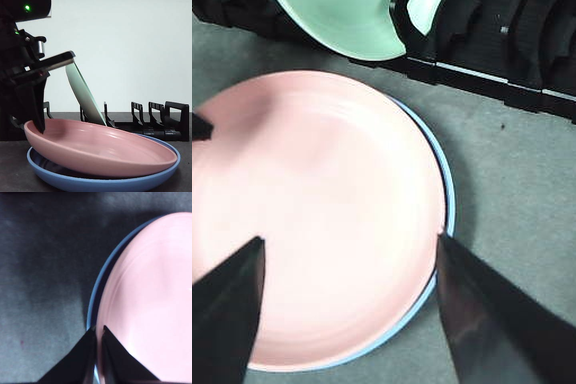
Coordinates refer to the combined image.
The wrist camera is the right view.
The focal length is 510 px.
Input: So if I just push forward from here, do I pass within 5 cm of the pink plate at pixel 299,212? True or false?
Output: False.
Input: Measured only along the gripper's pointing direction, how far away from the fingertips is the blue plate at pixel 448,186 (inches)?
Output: Around 7.3 in forward.
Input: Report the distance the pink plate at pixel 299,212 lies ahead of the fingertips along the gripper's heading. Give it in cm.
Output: 21.7 cm along the approach axis.
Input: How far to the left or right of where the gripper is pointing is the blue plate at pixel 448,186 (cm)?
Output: Just about 6.4 cm right.
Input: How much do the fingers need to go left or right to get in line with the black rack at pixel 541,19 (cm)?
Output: Probably 13.9 cm right.
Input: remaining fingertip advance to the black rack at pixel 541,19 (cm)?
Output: About 26.6 cm, forward only.
